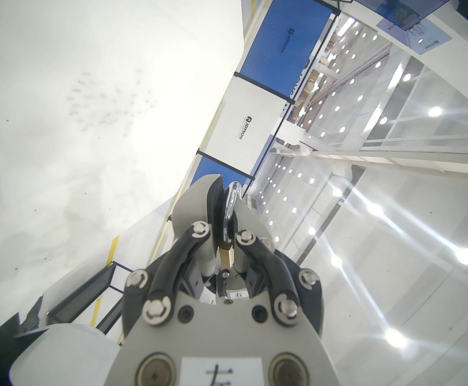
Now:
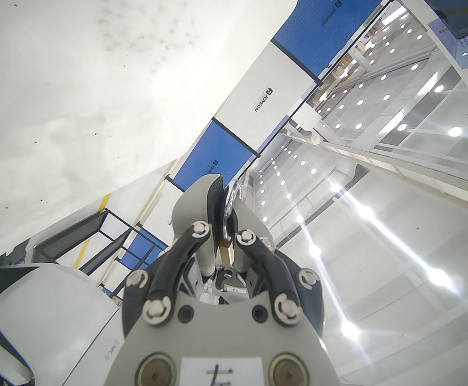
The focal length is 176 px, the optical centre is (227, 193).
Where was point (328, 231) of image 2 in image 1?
[343, 237]
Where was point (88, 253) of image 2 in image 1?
[101, 311]
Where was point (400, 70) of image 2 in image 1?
[365, 71]
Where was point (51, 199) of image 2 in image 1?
[54, 256]
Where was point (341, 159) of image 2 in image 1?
[335, 164]
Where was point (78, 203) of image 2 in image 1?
[79, 256]
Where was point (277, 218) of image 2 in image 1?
[289, 235]
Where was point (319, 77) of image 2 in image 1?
[291, 97]
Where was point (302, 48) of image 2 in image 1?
[269, 76]
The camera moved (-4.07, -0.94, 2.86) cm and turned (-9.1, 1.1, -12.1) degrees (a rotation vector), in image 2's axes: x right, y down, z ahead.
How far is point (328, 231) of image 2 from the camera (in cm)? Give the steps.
Same point in image 1: (343, 237)
Lens distortion: small
Corrected for the turn = (343, 237) rotated by (9.1, -1.1, 12.1) degrees = (326, 230)
Shift in x = 326 - 328 = -2 px, too small to triangulate
Depth ≈ 793.4 cm
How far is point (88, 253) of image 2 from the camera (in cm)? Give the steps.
Same point in image 1: (101, 311)
Lens distortion: too large to triangulate
Depth ≈ 274.7 cm
